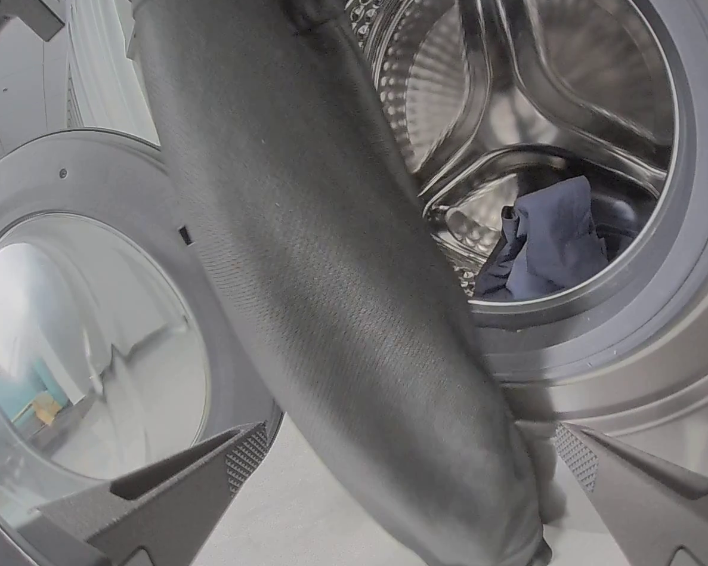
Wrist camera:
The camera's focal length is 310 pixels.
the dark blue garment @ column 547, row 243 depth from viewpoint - 265 mm
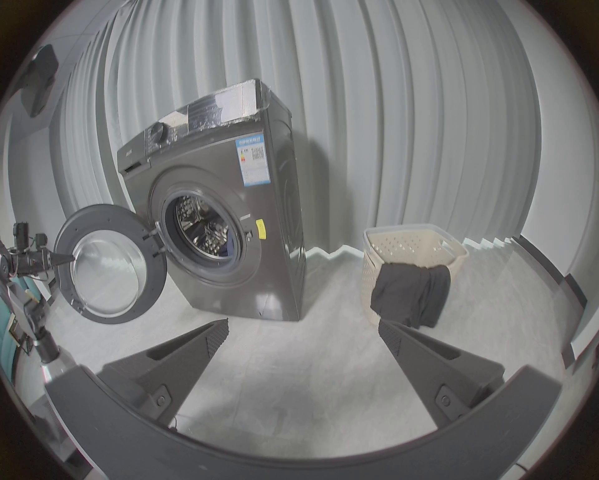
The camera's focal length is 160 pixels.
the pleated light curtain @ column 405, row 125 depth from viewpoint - 623 mm
